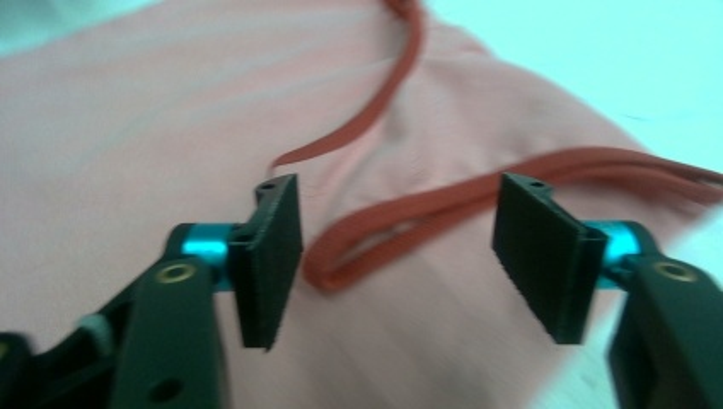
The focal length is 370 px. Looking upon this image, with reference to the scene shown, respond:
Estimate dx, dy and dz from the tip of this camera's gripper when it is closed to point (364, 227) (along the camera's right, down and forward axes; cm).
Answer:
(-0.8, 0.2, 1.8)

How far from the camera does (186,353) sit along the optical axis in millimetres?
49

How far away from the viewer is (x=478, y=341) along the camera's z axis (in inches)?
4.55

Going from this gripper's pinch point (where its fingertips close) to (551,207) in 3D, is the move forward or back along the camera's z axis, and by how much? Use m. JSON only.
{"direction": "back", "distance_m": 0.033}

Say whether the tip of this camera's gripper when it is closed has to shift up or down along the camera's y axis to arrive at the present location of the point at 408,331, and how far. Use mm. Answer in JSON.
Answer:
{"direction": "down", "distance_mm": 34}

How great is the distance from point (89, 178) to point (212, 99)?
0.223 ft

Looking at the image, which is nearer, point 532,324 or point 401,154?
point 532,324

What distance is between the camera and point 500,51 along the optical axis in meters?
0.22

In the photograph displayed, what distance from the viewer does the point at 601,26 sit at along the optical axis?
24.2 centimetres

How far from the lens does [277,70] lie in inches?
8.29

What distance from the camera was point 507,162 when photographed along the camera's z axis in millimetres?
165

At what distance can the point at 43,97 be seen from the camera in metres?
0.20

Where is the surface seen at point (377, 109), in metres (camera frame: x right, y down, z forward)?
(0.008, -0.044, 0.175)

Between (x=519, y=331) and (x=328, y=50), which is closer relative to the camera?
(x=519, y=331)

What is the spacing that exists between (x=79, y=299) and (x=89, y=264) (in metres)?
0.01

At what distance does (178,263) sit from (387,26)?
22.1cm

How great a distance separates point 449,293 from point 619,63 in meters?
0.19

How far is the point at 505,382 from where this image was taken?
10.9 cm

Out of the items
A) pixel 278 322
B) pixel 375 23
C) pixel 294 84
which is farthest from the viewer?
pixel 375 23

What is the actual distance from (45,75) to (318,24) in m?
0.16

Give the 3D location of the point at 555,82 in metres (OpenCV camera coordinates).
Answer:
(0.108, -0.068, 0.206)

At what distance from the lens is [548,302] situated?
0.260ft

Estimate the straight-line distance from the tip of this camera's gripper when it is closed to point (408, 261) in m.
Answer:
0.03

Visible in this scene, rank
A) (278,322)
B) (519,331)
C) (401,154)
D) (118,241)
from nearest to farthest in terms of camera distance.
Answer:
(278,322), (519,331), (118,241), (401,154)

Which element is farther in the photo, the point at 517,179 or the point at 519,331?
the point at 519,331

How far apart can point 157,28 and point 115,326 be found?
0.791ft

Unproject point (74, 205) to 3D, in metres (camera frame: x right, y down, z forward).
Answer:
(-0.118, 0.001, 0.151)
